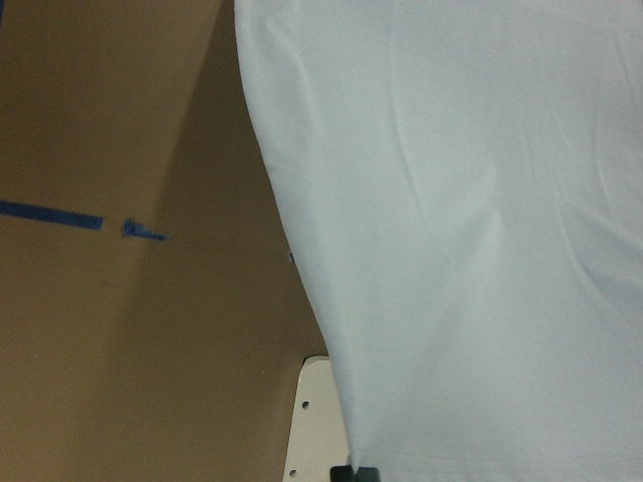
Could you check if the spot at pixel <80, 60> is closer to the camera than 600 mm?

Yes

Give the depth of the spot at pixel <174, 157> relative to the camera. (Unit: mm)

367

What's the camera's distance to the spot at pixel <154, 373> (mm)?

380

Quick check: how far is the spot at pixel <80, 60> from the spot at pixel <174, 157> (mm)?

94

Distance of the spot at pixel <140, 76> from the lens (mm)?

353

What distance is the spot at pixel <209, 377> from the camera at (mm)?

396

How long would a straight line from the spot at pixel <154, 373> to the spot at pixel <209, 377> be (mm)?

45

